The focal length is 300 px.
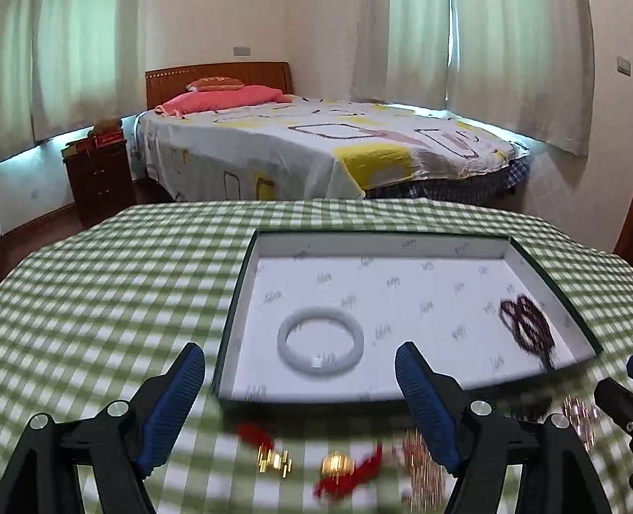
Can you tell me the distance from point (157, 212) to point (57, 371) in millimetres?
384

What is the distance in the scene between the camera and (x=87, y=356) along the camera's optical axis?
0.20 m

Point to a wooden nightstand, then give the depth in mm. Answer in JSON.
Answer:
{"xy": [97, 179], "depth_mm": 1520}

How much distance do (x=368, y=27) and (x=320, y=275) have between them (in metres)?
2.10

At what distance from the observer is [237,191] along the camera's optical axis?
0.80 metres

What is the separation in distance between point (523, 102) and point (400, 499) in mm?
1701

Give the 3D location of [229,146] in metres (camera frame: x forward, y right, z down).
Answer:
(0.773, -0.236, -0.309)

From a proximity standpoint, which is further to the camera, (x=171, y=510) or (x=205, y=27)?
(x=205, y=27)

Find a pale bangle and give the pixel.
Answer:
[320,339]

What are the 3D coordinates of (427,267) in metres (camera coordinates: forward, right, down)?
(0.326, 0.126, 0.011)

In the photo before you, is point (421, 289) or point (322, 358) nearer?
point (322, 358)

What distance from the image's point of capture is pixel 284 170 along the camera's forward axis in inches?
24.41

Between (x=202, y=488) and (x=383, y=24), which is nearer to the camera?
(x=202, y=488)

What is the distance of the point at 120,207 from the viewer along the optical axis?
171.3cm

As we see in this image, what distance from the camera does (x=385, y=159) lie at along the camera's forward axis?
1.897 feet

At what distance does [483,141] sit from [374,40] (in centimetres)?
113.3

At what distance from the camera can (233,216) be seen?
0.42m

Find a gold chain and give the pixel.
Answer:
(421,468)

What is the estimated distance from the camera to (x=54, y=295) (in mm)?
260

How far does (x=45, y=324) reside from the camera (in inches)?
8.61

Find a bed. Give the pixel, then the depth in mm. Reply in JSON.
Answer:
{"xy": [316, 150], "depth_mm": 544}

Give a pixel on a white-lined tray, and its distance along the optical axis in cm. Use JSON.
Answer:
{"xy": [546, 284], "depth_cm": 26.0}

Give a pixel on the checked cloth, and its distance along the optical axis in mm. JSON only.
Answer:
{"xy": [105, 306], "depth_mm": 252}
